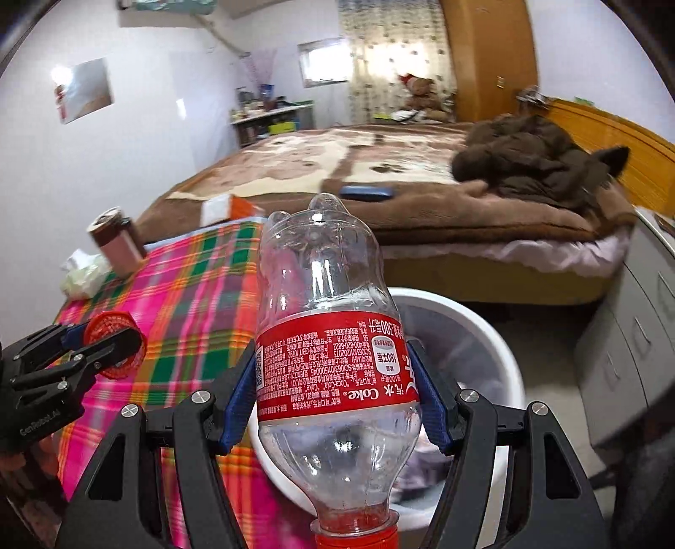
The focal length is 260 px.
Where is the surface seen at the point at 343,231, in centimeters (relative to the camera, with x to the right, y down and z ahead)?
(0.6, -2.1, 10.8)

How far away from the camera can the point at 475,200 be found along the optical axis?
0.51 meters

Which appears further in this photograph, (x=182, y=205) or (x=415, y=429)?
(x=182, y=205)

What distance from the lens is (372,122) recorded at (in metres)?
2.12

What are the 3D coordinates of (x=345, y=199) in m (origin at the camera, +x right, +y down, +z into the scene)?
(0.039, -0.204, 0.632)

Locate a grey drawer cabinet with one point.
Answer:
(633,338)

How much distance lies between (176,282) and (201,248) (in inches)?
3.64

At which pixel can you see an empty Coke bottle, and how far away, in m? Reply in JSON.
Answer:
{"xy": [329, 338], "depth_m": 0.083}

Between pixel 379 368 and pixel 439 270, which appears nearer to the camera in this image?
pixel 379 368

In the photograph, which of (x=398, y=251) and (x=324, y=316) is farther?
(x=398, y=251)

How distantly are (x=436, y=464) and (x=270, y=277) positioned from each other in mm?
247

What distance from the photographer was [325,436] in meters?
0.07

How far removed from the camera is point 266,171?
960 millimetres

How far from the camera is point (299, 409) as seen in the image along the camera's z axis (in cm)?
7.4

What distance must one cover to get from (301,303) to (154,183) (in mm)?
1885

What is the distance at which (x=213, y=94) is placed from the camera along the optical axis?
1735 millimetres

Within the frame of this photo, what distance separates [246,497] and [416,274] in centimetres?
53.6

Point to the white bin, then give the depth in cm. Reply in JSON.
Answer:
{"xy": [477, 321], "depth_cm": 23.0}

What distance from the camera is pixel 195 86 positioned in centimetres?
150.9

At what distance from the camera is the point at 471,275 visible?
54.0 centimetres
